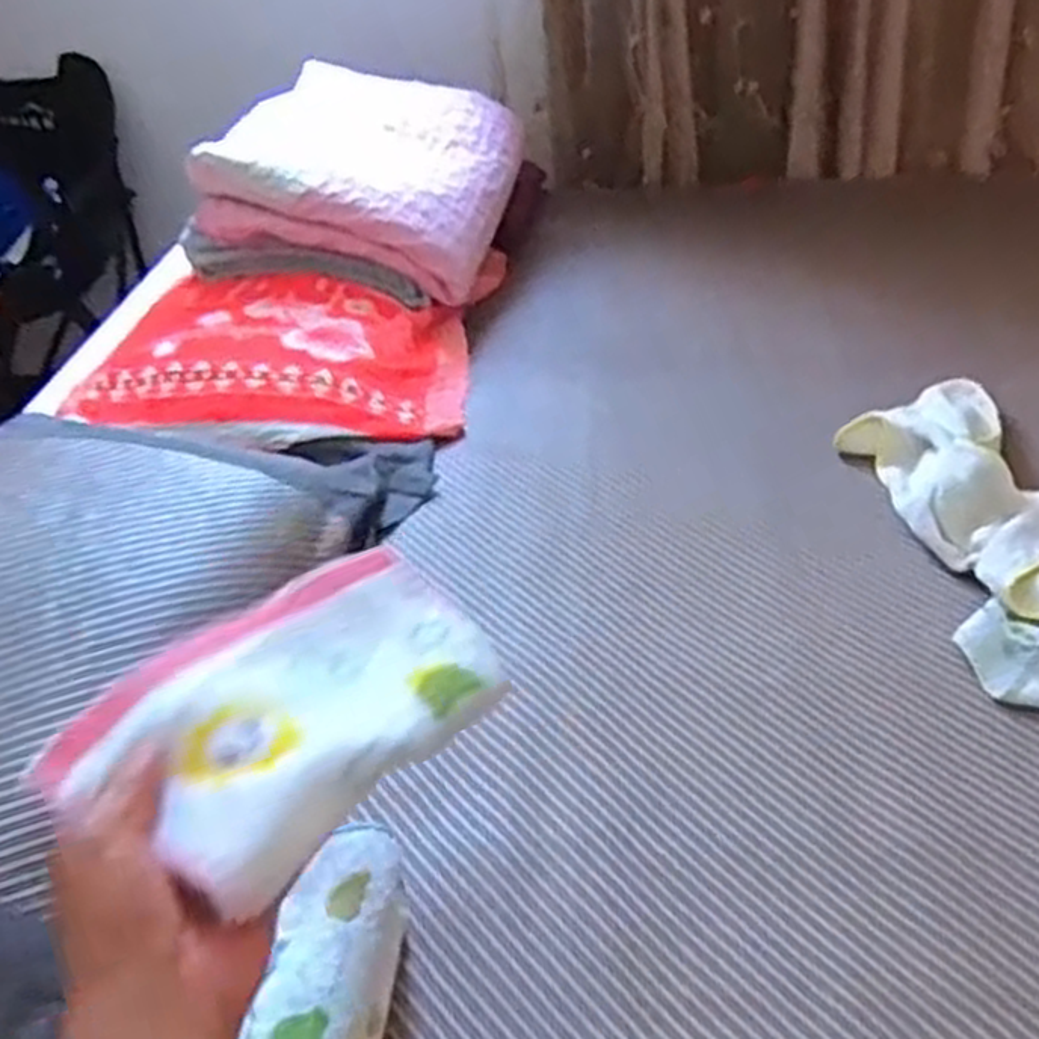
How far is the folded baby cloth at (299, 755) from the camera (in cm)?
51.1
